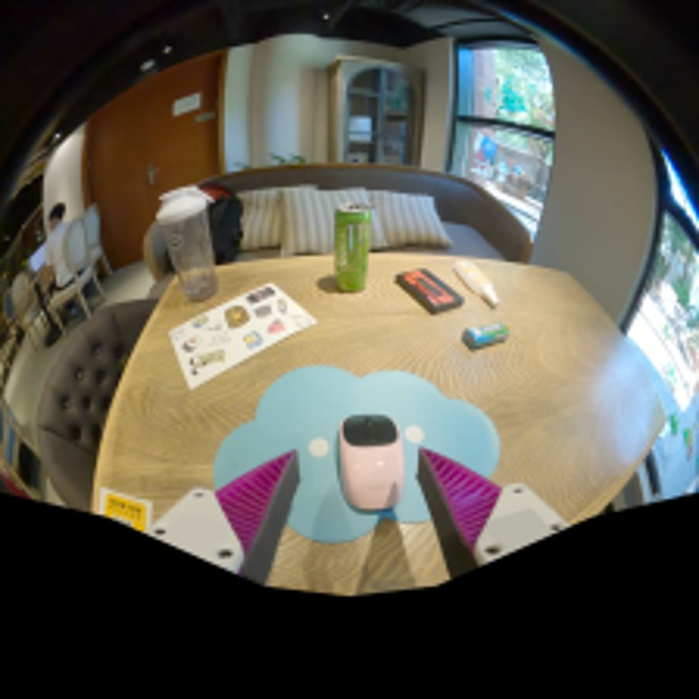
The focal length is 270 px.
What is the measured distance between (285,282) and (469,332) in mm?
340

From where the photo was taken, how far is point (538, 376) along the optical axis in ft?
1.148

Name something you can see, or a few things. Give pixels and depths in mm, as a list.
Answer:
- grey jug (185,235): 355 mm
- marker (482,288): 493 mm
- round wooden table (532,376): 349 mm
- red-and-black box (429,288): 479 mm
- sticker sheet (241,329): 401 mm
- green can (354,248): 420 mm

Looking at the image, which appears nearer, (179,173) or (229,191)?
(229,191)

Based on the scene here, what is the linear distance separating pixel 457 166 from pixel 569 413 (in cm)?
235.4

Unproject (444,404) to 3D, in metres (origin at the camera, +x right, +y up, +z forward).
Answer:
(0.115, -0.067, 0.315)

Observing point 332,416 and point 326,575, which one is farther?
point 332,416

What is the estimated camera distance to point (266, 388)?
1.071 feet

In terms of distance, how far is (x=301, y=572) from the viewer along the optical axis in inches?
7.00

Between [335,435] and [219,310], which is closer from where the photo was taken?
[335,435]

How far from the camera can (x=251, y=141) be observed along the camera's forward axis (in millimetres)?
1982

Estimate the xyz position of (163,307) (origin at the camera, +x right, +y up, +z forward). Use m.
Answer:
(-0.373, 0.083, 0.448)

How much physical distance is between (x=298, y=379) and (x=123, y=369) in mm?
622

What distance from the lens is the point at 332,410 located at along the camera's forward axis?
307 millimetres

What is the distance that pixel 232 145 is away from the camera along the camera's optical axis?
192.5 cm

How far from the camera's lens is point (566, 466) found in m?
0.239

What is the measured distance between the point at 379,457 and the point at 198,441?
20.4cm

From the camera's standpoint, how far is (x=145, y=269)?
224.3 centimetres
